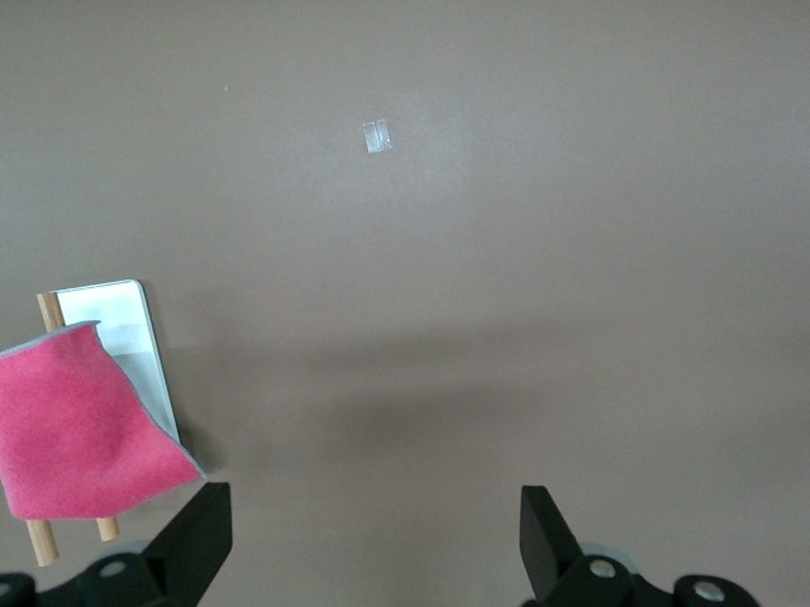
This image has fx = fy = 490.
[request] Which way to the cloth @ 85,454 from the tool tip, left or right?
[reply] Easy: left.
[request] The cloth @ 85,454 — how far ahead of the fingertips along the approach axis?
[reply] It's 0.276m.
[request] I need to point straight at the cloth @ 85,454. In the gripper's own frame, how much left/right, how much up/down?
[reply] You'd move 0.289m to the left and 0.097m down.
